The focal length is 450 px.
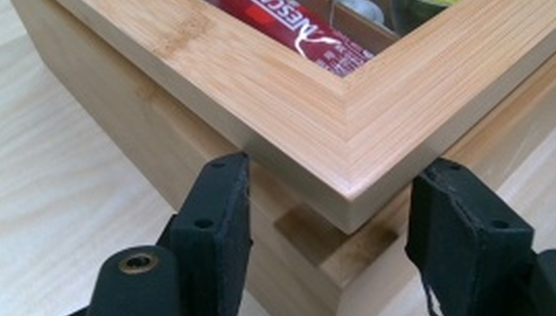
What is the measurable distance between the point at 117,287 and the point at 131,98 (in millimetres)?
96

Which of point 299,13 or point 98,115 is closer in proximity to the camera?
point 299,13

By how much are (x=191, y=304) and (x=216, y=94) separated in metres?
0.043

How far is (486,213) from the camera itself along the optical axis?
0.073 m

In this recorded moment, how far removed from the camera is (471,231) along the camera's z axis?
70 mm

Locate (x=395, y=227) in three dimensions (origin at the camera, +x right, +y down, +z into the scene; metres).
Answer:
(0.025, 0.015, 0.095)

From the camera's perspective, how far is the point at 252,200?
3.96 inches

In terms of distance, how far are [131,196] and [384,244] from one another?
14.6 cm

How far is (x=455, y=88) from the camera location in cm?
9.2

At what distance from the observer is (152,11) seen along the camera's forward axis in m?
0.118

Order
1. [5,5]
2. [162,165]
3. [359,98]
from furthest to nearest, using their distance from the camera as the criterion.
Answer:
[5,5]
[162,165]
[359,98]

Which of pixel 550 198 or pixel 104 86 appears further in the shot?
pixel 550 198

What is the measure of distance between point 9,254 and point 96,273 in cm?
4.0

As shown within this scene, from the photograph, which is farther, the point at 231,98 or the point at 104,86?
the point at 104,86

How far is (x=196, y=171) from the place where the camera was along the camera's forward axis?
13.0 cm

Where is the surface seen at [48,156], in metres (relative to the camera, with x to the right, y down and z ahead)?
(-0.112, 0.000, 0.224)

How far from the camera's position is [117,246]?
7.57 inches

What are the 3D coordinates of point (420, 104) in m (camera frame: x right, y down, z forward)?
(0.029, -0.011, 0.089)

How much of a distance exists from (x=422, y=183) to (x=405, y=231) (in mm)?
15

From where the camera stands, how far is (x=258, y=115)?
3.54 inches

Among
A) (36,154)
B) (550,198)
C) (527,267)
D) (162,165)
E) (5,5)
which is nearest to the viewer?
(527,267)

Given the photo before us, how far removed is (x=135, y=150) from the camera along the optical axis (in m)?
0.196

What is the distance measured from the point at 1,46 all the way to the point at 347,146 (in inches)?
10.82
